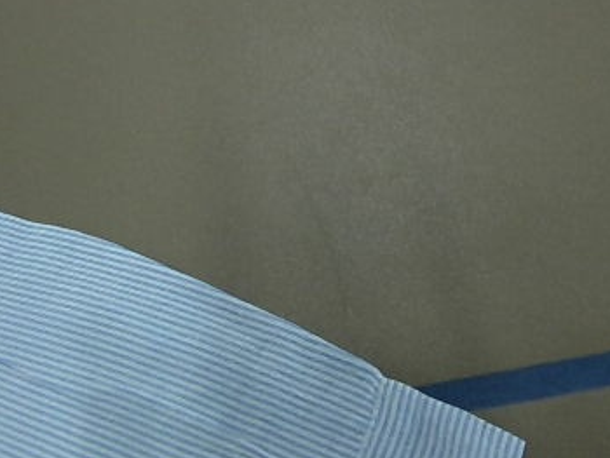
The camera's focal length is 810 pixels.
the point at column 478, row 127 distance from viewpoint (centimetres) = 28.4
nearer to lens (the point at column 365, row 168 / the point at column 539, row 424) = point at column 539, row 424
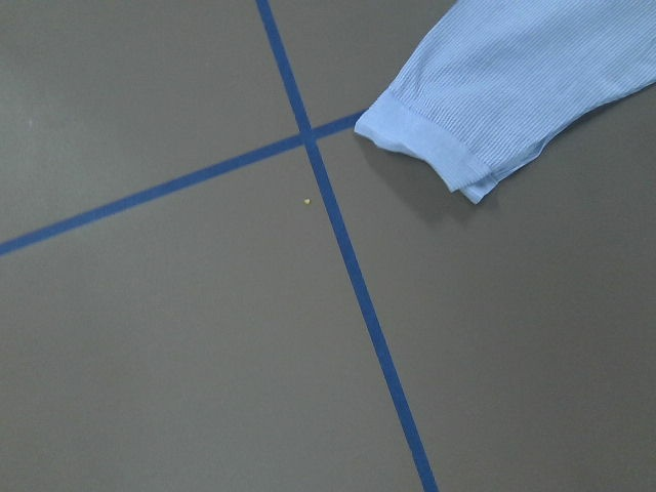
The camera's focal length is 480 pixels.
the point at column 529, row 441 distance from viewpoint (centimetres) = 35.0
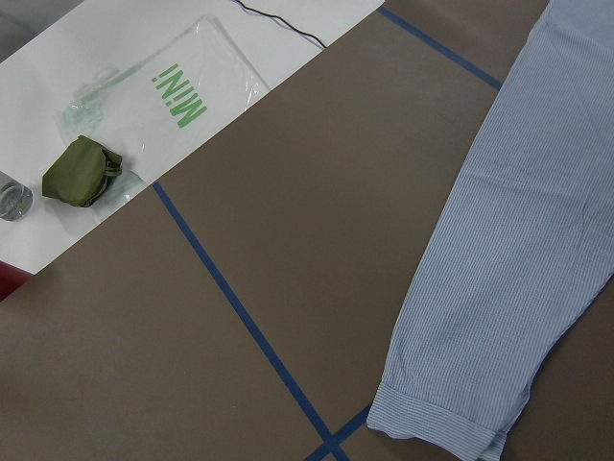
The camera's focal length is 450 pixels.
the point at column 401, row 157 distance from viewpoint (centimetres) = 52.5
